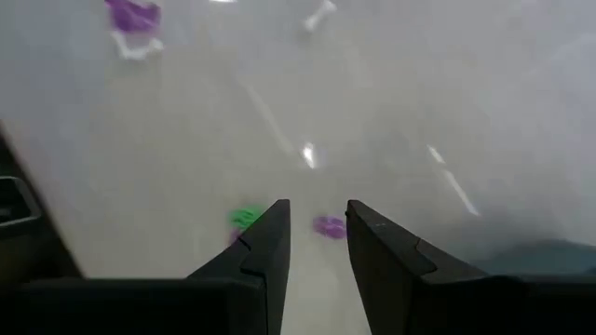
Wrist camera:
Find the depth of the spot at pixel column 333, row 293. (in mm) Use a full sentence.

The distance between the camera and the spot at pixel column 333, row 293 comes out to 217 millimetres.

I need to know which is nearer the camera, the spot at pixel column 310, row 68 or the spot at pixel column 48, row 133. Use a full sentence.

Between the spot at pixel column 310, row 68 and the spot at pixel column 48, row 133, the one that comes first in depth is the spot at pixel column 310, row 68.

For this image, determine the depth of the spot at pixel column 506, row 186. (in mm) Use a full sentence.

Looking through the camera, the spot at pixel column 506, row 186 is about 193 millimetres away.

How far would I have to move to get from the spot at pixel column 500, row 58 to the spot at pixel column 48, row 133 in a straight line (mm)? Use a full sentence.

The straight-line distance between the spot at pixel column 500, row 58 and the spot at pixel column 48, row 133 is 355 millimetres.

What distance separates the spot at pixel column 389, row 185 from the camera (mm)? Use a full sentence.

The z-distance from the camera to the spot at pixel column 389, row 185 is 207 millimetres.

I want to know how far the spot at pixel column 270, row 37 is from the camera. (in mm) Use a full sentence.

Measured from the camera, the spot at pixel column 270, row 37 is 220 millimetres away.

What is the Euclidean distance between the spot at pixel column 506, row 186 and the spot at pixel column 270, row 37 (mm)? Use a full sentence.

The distance from the spot at pixel column 506, row 186 to the spot at pixel column 270, row 37 is 188 millimetres.

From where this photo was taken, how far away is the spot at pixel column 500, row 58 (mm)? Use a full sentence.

Looking through the camera, the spot at pixel column 500, row 58 is about 191 millimetres away.

